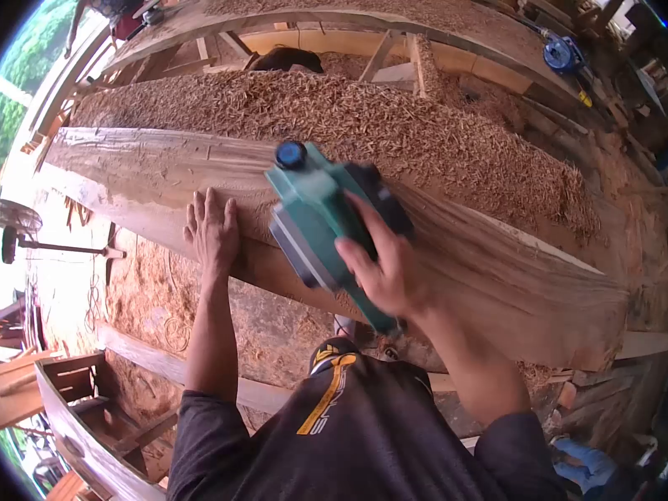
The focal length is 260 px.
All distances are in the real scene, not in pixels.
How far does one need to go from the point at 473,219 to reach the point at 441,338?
26.5 cm

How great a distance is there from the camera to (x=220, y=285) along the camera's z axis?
15.01 inches

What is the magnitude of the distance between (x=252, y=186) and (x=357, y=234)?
275mm

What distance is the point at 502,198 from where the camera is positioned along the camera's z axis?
0.471 meters

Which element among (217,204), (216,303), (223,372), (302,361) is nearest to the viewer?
(223,372)

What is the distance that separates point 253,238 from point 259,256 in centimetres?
3.5

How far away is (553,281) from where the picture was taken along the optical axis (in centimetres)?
40.1

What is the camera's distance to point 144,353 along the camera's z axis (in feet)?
4.173

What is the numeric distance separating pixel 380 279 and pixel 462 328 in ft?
0.372

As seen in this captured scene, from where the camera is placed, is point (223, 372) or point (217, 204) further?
point (217, 204)

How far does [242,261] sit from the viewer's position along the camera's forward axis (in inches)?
17.50

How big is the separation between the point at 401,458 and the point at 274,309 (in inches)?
48.95

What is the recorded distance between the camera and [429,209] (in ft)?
1.407

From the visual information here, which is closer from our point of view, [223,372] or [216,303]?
[223,372]

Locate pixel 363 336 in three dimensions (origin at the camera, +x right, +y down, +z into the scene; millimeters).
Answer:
(167, 484, 1388)

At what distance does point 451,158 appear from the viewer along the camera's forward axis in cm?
48.9

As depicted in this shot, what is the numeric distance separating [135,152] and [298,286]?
0.571 meters

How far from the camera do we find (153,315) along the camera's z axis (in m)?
1.451

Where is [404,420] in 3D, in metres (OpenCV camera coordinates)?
(0.097, 0.237, 0.290)

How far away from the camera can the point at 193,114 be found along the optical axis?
0.542 metres

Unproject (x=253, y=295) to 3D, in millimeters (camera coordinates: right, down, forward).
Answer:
(-468, 259, 1421)

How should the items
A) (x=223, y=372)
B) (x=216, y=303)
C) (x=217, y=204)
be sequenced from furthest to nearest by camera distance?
(x=217, y=204), (x=216, y=303), (x=223, y=372)
